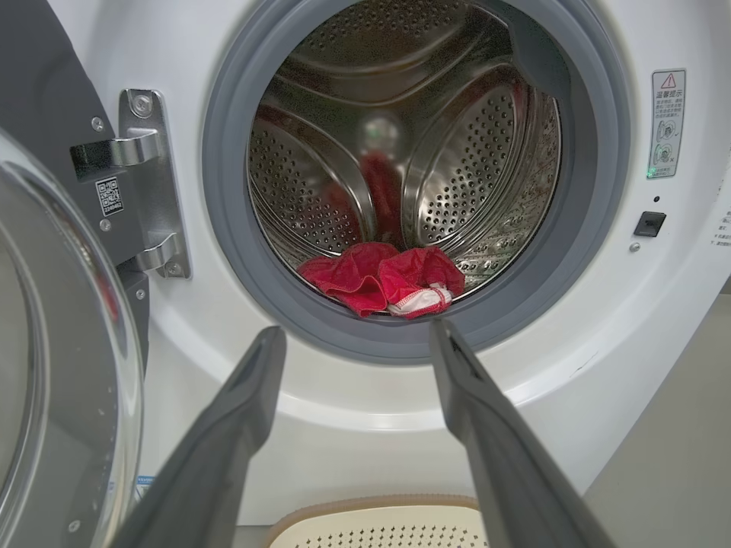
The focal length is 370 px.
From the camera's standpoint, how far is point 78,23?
19.3cm

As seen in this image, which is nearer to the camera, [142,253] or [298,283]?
[142,253]

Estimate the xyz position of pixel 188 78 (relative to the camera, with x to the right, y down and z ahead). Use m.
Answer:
(-0.112, -0.123, 0.230)

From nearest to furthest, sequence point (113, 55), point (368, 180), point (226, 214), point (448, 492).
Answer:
point (113, 55)
point (226, 214)
point (448, 492)
point (368, 180)

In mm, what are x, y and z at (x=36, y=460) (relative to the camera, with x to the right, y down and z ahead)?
(-167, 95, 184)

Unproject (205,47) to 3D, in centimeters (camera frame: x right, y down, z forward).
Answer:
(-9.8, -13.8, 22.2)

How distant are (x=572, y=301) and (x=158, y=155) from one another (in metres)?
0.357

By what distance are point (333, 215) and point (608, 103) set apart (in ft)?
1.439

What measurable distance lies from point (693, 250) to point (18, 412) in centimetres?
46.3

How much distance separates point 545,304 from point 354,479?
28.5 cm

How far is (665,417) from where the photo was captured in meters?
0.704

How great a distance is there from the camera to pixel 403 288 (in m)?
0.400

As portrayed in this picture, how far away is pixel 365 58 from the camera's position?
0.487 meters

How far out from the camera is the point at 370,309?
1.279ft

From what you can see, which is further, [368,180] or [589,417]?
[368,180]

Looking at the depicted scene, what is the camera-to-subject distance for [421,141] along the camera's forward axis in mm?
581

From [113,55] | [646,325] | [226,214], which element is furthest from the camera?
[646,325]

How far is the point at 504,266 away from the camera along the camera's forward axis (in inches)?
15.29

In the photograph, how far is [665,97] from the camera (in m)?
0.254

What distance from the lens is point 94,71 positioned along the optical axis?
21.4cm

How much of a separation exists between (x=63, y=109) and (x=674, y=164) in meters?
0.398

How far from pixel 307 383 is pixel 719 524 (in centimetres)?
66.3

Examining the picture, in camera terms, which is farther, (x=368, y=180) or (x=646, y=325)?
(x=368, y=180)
